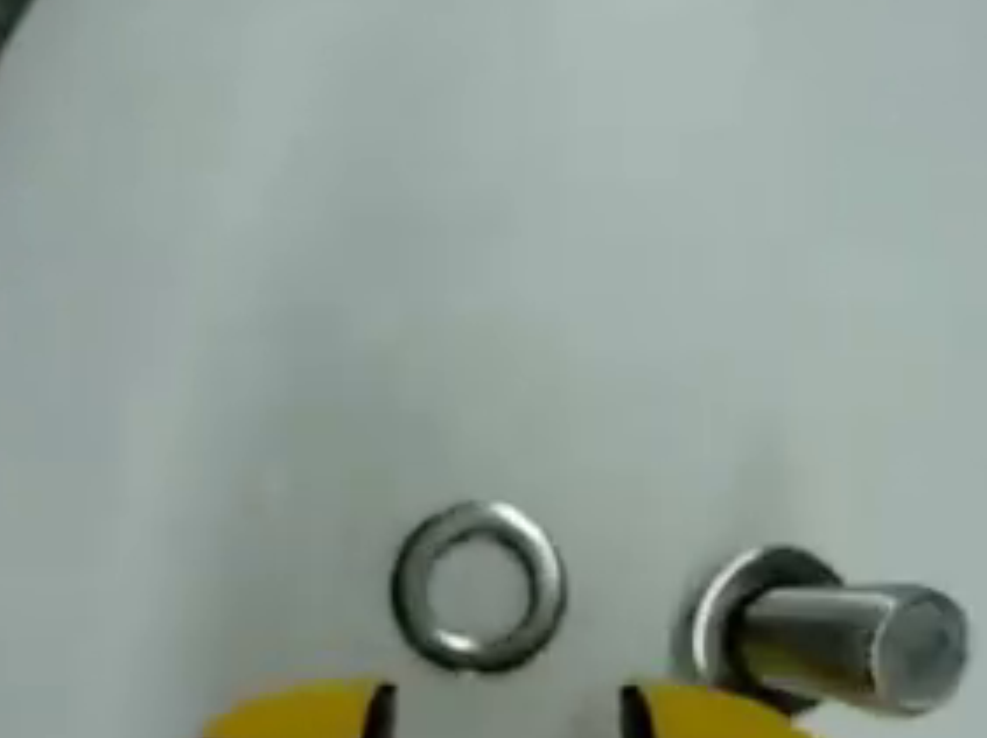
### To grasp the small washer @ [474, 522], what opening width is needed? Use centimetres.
3.5 cm.

